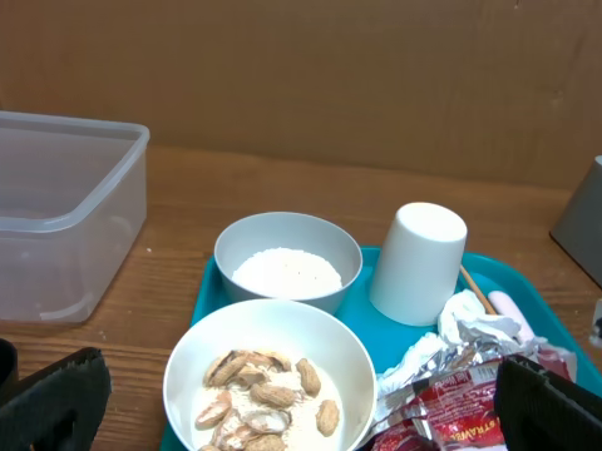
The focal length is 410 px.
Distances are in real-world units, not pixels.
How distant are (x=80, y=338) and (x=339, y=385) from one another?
0.620 ft

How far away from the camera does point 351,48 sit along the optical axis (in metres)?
0.531

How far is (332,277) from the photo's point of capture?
0.354 metres

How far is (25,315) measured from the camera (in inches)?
11.66

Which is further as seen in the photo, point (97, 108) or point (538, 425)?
point (97, 108)

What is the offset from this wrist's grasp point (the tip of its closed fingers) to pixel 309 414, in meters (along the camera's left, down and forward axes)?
(-0.005, 0.084, 0.158)

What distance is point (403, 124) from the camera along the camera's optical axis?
1.906 feet

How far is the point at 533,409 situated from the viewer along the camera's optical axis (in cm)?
8.0

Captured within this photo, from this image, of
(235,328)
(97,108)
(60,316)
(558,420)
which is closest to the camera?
(558,420)

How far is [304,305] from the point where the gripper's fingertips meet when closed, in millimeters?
182

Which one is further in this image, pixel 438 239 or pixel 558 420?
pixel 438 239

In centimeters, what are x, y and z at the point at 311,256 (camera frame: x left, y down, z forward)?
(-1.0, 2.8, 37.4)

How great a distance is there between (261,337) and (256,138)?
0.379 meters

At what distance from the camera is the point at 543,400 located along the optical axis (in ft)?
0.252

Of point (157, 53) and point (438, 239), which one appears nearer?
point (438, 239)

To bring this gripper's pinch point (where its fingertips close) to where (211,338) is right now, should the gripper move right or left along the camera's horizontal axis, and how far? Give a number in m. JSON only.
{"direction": "left", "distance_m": 0.058}

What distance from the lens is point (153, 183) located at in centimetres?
50.6

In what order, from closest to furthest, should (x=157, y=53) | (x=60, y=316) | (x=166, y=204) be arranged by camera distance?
(x=60, y=316) < (x=166, y=204) < (x=157, y=53)

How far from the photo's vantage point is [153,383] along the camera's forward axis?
0.271 metres

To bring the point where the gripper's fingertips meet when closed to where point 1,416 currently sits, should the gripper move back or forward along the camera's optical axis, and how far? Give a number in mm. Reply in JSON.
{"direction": "back", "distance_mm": 32}

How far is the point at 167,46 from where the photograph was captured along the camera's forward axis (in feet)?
1.772

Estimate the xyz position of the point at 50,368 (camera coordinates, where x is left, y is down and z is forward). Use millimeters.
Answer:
(49, 28, 79)

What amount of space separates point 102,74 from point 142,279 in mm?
357

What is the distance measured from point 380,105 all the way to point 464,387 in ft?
1.398

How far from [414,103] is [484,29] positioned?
0.122 m

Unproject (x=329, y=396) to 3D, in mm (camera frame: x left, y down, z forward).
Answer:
(-19, 112, 265)

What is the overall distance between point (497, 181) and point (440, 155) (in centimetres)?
10.2
